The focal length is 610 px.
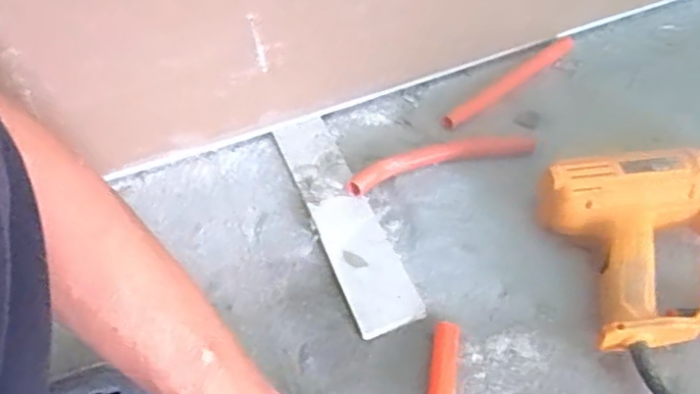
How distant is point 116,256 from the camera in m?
0.322

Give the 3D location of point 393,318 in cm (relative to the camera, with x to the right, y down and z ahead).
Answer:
(3.9, 10.8, 54.3)

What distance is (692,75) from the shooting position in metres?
0.775

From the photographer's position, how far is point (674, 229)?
583 mm

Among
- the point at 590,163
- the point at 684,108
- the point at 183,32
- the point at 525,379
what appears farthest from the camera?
the point at 684,108

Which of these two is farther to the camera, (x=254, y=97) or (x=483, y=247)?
(x=254, y=97)

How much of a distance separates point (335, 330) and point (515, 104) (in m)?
0.375

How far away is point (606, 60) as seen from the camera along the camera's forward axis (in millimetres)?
804

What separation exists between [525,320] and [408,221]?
0.518 feet

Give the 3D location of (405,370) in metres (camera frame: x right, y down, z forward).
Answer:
(0.047, 0.147, 0.513)

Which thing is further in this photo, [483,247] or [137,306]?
[483,247]

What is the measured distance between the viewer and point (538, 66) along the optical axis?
0.795 meters

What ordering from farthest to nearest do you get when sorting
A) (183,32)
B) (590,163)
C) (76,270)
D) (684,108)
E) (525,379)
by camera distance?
1. (684,108)
2. (183,32)
3. (590,163)
4. (525,379)
5. (76,270)

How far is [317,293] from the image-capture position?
0.582 meters

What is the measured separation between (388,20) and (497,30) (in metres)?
0.404

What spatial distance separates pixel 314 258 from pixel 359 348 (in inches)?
4.51

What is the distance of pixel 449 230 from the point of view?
61.9cm

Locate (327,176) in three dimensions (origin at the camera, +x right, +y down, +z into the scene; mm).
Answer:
(-25, -22, 677)

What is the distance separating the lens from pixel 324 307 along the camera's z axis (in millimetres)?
570

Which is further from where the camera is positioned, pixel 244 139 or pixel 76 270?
pixel 244 139

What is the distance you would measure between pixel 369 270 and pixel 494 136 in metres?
0.236

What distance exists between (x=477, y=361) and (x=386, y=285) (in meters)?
0.107

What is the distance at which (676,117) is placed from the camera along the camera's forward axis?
28.67 inches
